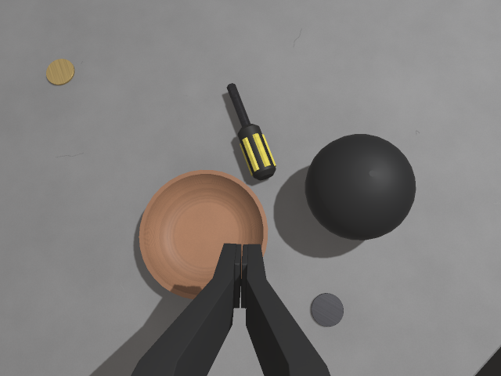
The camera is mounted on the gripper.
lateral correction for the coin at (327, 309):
right
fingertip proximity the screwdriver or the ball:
the ball
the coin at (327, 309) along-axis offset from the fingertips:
0.05 metres
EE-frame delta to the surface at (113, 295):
0.09 metres left; 0.06 metres down; 0.06 metres forward
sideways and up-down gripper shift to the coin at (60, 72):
0.15 metres left; 0.08 metres up
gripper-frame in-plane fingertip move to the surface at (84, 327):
0.11 metres left; 0.08 metres down
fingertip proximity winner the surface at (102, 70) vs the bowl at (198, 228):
the bowl
